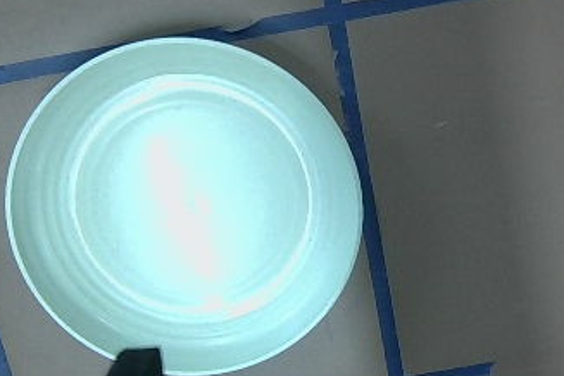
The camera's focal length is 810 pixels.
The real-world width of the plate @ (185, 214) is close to 0.198 metres.
